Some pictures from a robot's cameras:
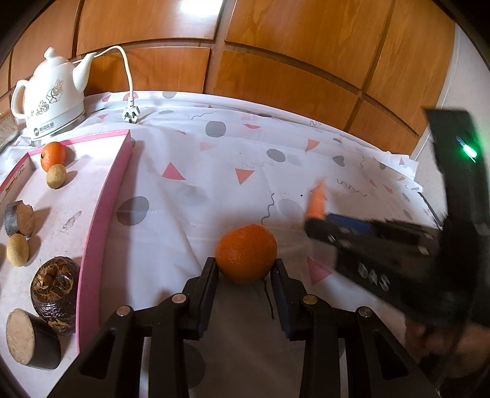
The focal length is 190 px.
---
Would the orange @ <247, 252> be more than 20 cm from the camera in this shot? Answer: no
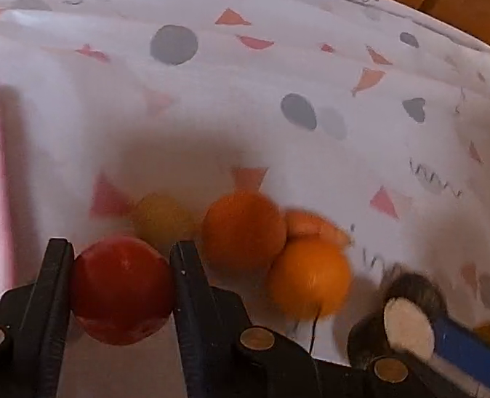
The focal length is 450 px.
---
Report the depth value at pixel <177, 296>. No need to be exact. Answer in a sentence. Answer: Its depth is about 11 cm.
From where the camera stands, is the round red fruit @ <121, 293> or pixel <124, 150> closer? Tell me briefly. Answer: The round red fruit @ <121, 293>, I think.
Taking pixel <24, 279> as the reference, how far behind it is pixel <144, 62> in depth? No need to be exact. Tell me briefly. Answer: 10 cm, approximately.
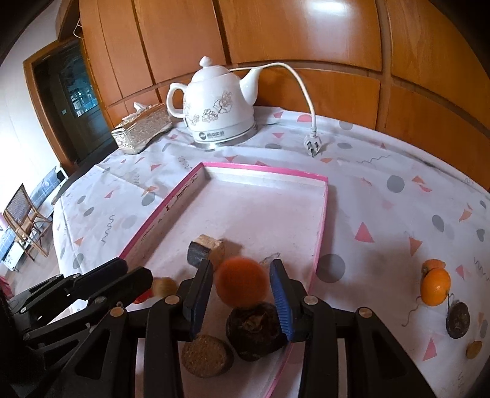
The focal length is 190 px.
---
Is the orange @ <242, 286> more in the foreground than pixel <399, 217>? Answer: yes
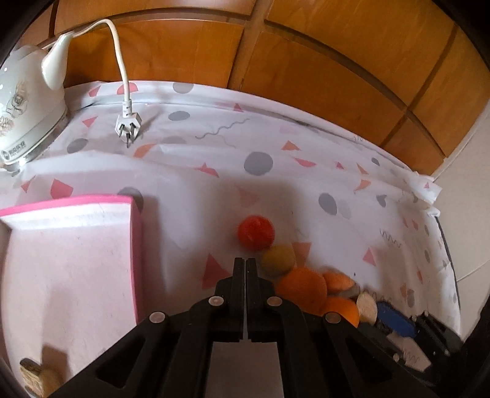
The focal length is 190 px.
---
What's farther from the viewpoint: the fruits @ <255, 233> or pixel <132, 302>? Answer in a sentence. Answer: The fruits @ <255, 233> are deeper.
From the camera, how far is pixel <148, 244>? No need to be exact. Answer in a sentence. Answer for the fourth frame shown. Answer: Pixel <148, 244> sits about 12 cm away.
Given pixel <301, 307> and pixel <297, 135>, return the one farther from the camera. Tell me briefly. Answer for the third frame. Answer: Pixel <297, 135>, by depth.
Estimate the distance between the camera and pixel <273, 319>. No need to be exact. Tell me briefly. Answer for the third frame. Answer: Roughly 12 cm.
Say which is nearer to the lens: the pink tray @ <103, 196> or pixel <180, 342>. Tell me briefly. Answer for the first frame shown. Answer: Looks like pixel <180, 342>.
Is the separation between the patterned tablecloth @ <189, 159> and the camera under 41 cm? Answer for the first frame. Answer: yes
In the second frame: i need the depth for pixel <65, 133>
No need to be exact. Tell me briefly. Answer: Maybe 21 cm.
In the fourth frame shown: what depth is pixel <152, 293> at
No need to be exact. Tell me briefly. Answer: Close to 11 cm.
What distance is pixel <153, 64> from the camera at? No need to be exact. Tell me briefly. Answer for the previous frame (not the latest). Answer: Maybe 49 cm.
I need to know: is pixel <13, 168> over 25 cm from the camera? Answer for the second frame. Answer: no
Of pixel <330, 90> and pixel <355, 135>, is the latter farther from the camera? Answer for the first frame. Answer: yes
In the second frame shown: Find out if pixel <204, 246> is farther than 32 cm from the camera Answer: no
